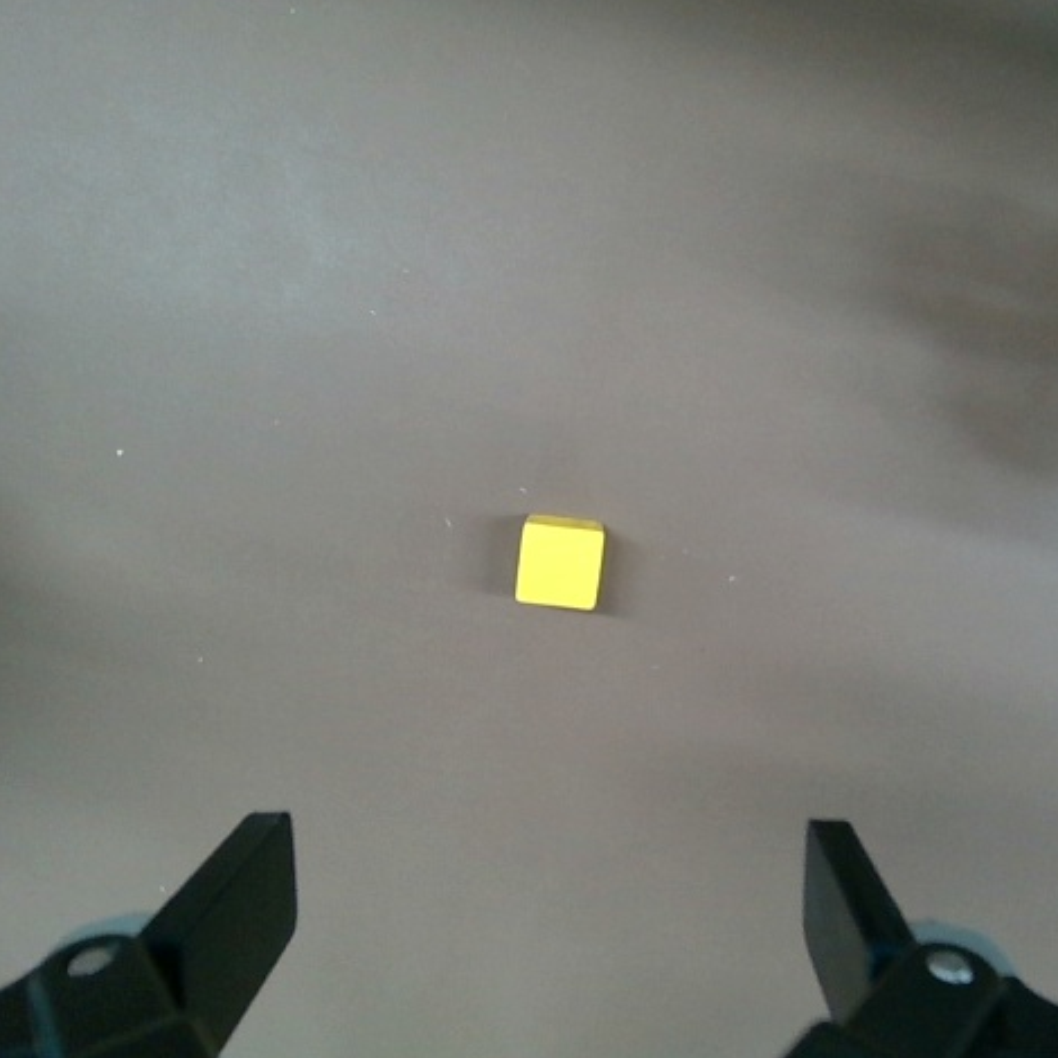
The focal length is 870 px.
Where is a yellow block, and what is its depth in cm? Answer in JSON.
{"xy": [561, 548], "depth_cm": 53.0}
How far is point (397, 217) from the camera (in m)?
0.554
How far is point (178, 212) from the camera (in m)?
0.552
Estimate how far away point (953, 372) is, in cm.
57.2
